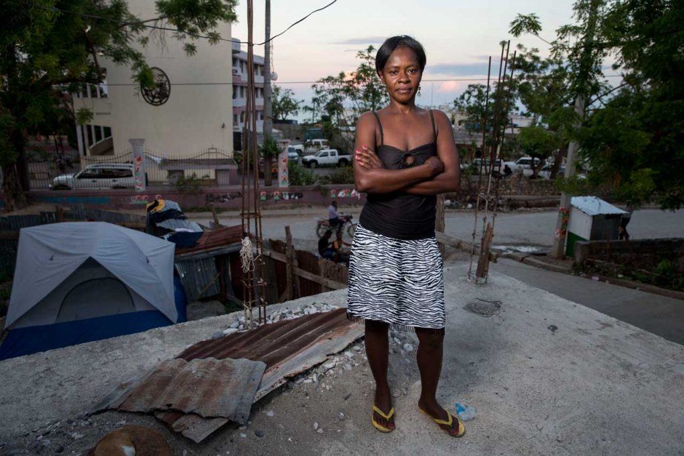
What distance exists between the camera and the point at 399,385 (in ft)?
8.68

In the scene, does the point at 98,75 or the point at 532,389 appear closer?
the point at 532,389

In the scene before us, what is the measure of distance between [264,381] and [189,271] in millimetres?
6592

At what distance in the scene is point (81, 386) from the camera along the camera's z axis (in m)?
2.64

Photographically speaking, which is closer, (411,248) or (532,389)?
(411,248)

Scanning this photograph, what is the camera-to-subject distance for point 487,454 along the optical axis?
216 cm

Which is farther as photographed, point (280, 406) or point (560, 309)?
point (560, 309)

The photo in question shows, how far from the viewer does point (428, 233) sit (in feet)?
7.31

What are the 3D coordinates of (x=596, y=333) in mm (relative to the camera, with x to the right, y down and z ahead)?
(1953, 811, 3463)

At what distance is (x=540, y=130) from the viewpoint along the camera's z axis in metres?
8.91

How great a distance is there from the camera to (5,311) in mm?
8062

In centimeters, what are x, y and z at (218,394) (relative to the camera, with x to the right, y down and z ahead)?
(-63, 85, 230)

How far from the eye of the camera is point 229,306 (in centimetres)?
891

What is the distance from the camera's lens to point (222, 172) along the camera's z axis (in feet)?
61.1

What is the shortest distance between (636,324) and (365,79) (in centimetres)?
1689

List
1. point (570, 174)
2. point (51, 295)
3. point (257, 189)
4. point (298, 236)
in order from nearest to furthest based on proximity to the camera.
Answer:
point (257, 189) → point (51, 295) → point (570, 174) → point (298, 236)

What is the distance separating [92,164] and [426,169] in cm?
1768

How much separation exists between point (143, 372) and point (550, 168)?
26.2m

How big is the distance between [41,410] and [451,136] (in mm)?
2592

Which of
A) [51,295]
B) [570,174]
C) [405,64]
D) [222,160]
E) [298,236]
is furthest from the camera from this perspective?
[222,160]

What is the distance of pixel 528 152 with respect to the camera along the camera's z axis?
23516 millimetres

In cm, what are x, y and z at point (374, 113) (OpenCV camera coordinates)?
(16, -56, 222)

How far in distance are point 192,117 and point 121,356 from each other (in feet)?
63.0
